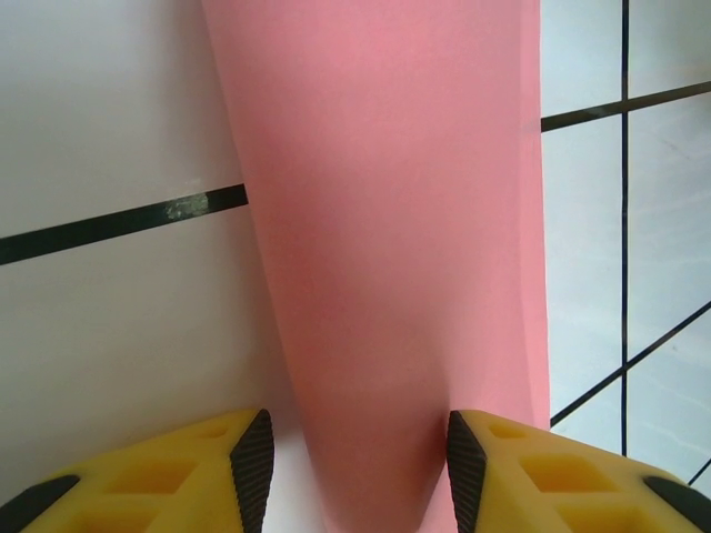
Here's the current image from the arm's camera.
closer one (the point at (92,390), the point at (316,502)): the point at (92,390)
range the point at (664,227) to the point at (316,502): 7 inches
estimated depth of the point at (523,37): 5 inches
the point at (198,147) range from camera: 3 inches
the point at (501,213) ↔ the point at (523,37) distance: 2 inches
